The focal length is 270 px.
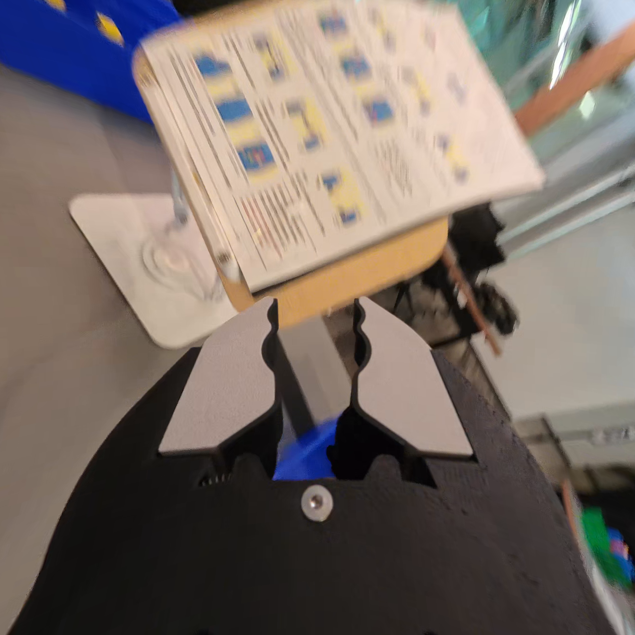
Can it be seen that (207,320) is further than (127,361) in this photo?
Yes

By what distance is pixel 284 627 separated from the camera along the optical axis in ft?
0.12

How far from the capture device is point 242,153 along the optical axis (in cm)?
26.8

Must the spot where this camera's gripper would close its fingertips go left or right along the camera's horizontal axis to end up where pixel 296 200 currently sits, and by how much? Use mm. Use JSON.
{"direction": "left", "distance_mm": 21}

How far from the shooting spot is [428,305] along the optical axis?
3557 mm

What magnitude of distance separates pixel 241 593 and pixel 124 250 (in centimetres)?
41.3

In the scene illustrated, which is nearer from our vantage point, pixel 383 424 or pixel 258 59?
pixel 383 424

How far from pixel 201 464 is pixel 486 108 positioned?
486mm

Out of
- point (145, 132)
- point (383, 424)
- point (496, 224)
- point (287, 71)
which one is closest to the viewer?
point (383, 424)

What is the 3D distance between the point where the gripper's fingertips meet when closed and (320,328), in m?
0.43

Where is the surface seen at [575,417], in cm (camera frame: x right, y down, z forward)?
(350.5, 135.7, 361.3)

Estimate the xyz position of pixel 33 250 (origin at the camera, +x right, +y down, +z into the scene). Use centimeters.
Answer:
(-30.5, -7.2, 28.6)

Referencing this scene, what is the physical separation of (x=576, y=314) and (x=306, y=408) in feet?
14.36

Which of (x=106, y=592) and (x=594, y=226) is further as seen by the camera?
(x=594, y=226)

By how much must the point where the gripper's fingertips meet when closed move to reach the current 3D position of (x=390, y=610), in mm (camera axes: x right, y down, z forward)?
(11, 50, -106)

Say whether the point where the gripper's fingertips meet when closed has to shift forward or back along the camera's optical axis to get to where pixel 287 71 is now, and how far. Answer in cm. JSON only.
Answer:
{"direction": "forward", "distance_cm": 14.0}

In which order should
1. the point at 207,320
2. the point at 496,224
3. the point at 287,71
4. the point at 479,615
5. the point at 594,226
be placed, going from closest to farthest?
1. the point at 479,615
2. the point at 287,71
3. the point at 207,320
4. the point at 496,224
5. the point at 594,226

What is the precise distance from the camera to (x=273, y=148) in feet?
0.89

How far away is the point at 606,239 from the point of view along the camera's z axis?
10.170 feet

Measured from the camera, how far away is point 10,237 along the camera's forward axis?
10.89 inches

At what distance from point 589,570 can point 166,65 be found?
2.42 meters

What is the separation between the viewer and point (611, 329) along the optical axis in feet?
10.47

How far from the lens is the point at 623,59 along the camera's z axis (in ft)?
5.22

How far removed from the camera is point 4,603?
7.56 inches

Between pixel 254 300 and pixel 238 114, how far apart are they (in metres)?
0.20

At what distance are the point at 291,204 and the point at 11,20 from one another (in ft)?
1.33

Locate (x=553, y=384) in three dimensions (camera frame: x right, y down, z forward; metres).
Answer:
(3.196, 0.913, 3.613)
